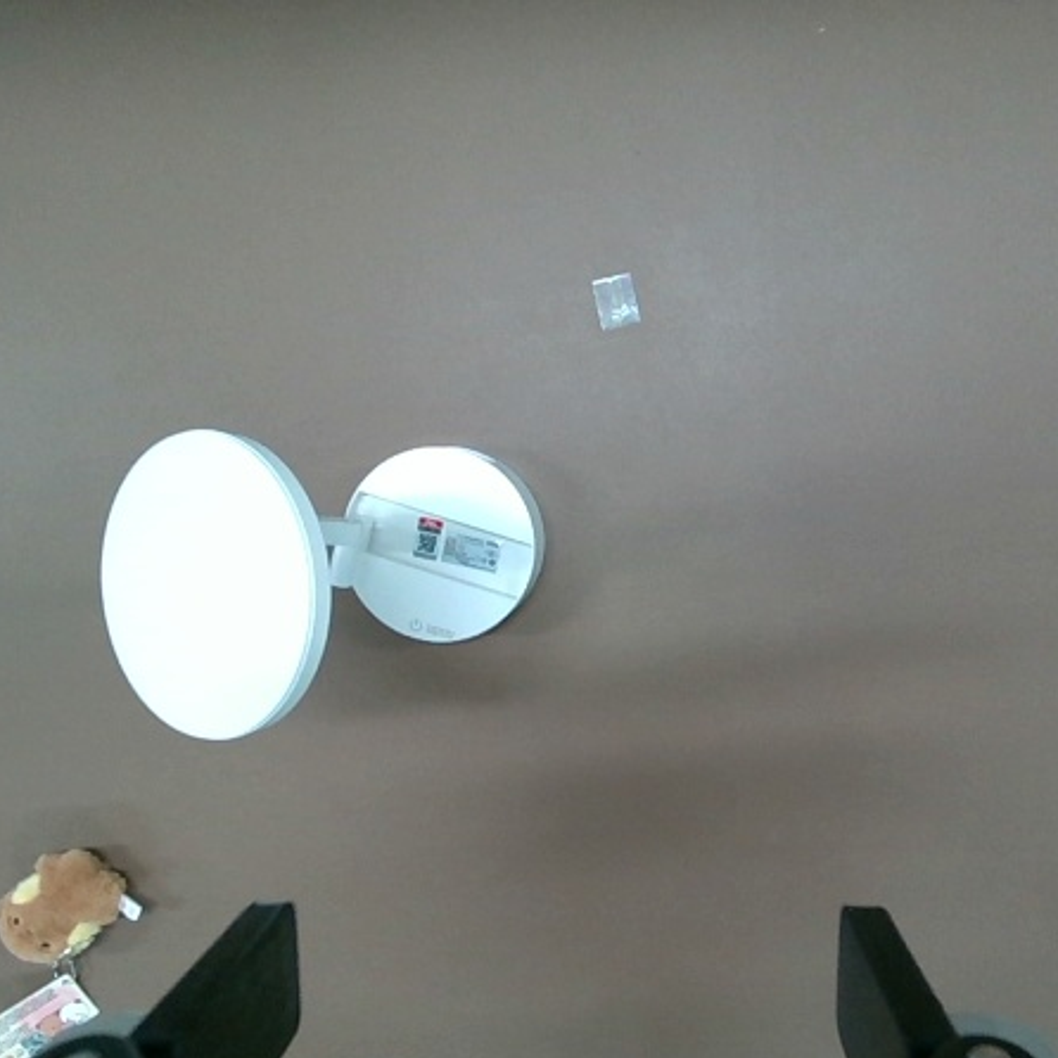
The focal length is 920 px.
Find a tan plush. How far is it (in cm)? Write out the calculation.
Pixel: (60, 902)
Edges: (33, 868), (88, 945)
Size in the image = √((88 − 33)² + (945 − 868)²) = 95 px
Physical size ≈ 6.2 cm
Depth = focal length × physical size ÷ size in the image = 920 × 6.2 ÷ 95 = 60.0 cm
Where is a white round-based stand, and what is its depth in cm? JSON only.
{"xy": [444, 544], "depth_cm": 55.2}
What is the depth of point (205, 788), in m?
0.61
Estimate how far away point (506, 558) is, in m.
0.55
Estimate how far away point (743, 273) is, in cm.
54.7
